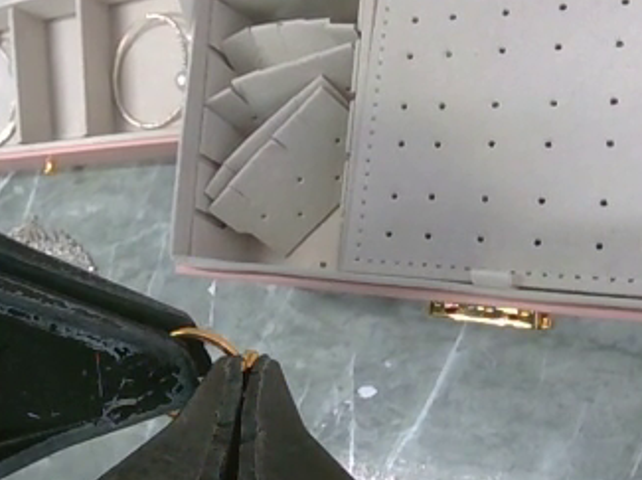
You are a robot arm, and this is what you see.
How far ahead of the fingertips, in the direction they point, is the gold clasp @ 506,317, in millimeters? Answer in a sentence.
Moving straight along its axis, the tool tip reaches the level of the gold clasp @ 506,317 after 56 mm.
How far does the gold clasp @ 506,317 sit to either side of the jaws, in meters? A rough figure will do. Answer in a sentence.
To line the gripper up with the gold clasp @ 506,317, it needs to move 0.07 m right.
